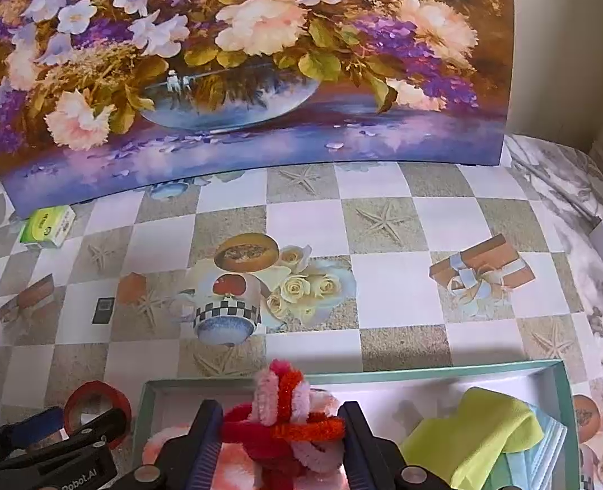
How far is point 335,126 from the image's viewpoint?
0.323 m

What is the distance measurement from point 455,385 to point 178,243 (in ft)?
0.841

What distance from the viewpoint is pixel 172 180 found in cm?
35.1

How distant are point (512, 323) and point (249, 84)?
1.000 feet

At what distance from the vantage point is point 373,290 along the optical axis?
25.8 centimetres

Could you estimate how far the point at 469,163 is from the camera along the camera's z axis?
1.125ft

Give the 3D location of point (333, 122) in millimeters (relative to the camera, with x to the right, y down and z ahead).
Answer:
(32, -120, 321)

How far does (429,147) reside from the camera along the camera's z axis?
333 millimetres

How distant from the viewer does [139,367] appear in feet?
0.760

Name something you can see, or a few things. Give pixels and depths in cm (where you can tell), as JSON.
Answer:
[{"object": "yellow-green cloth", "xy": [482, 439], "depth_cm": 14.0}, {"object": "flower painting", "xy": [225, 47], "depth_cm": 27.1}, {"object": "light blue cloth", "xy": [544, 456], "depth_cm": 15.1}, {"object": "teal-rimmed box", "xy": [568, 419]}]

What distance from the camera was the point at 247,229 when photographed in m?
0.301

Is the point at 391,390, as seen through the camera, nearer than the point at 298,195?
Yes

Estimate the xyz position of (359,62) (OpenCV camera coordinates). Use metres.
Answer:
(0.054, -0.171, 0.284)

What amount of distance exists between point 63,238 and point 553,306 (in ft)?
1.626

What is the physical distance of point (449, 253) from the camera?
274 mm

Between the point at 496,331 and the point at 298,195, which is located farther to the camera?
the point at 298,195

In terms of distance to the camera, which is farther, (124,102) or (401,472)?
(124,102)

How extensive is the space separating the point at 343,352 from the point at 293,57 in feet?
0.834
